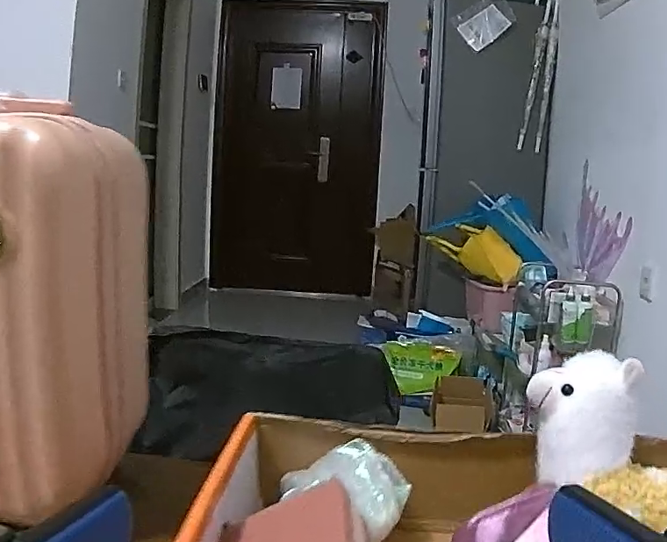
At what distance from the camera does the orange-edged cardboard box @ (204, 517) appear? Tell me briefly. Close to 26.0cm.
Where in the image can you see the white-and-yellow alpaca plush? (586, 420)
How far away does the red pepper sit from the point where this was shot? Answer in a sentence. I don't see the red pepper anywhere in the frame.
